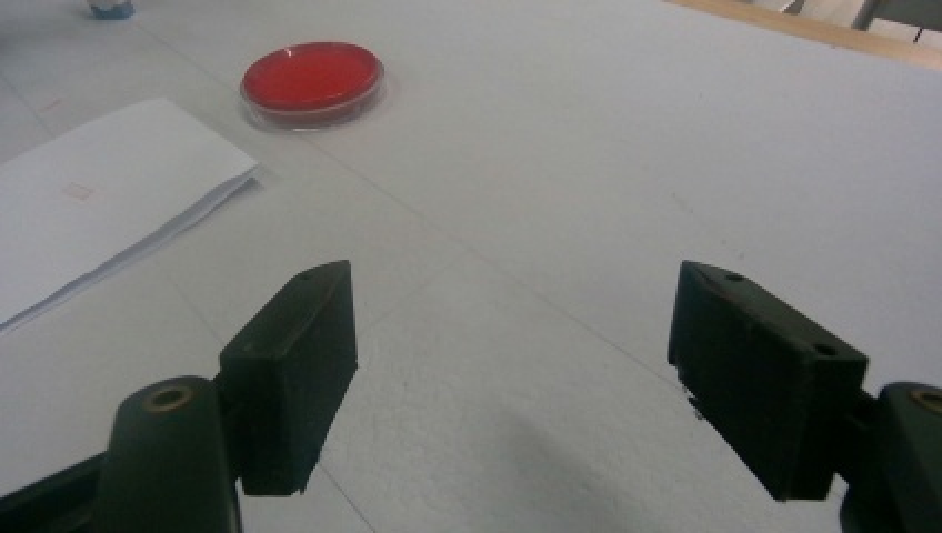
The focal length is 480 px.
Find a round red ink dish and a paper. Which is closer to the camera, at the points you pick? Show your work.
Round red ink dish: at (312, 83), depth ≈ 26.5 cm
Paper: at (105, 192), depth ≈ 21.4 cm
Comparison: 21.4 < 26.5
Answer: paper
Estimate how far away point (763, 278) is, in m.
0.184
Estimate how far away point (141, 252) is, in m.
0.196
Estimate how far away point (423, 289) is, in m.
0.183
